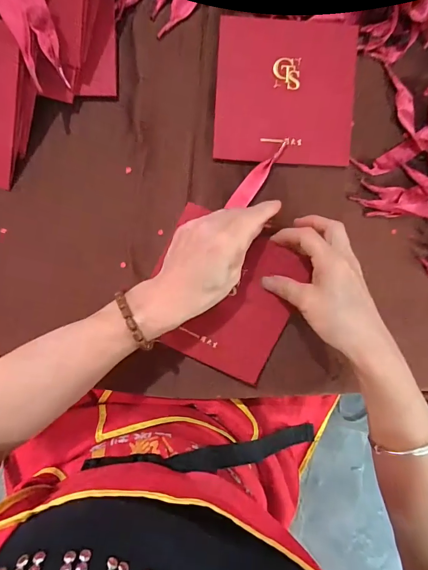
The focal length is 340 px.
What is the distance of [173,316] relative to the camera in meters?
0.274

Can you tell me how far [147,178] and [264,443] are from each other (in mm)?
343

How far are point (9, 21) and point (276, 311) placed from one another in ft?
1.082

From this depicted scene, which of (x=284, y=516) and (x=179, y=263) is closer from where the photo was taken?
(x=179, y=263)

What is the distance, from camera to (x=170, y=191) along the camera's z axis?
13.87 inches

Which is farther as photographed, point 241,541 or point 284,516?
point 284,516

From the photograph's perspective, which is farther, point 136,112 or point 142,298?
point 136,112

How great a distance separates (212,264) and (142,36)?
26.1cm

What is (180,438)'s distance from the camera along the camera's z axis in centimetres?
37.4

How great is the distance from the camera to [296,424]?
482 millimetres

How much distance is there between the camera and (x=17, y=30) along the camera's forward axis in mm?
274

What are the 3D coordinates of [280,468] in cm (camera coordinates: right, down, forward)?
(8.4, 23.3, 43.3)

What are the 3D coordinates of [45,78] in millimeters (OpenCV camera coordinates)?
(-156, -191, 316)

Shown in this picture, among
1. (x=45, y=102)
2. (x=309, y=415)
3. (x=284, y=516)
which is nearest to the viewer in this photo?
(x=45, y=102)

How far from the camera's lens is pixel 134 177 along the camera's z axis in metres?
0.349

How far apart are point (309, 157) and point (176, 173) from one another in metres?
0.136

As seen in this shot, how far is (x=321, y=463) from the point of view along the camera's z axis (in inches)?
34.84

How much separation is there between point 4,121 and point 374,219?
1.215 feet

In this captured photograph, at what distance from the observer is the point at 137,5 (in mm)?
345

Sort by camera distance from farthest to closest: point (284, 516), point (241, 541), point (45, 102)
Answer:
point (284, 516) → point (45, 102) → point (241, 541)

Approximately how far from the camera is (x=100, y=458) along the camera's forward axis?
33.9cm

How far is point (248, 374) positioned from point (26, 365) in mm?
198

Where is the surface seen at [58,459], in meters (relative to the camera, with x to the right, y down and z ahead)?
(-0.163, 0.182, 0.356)
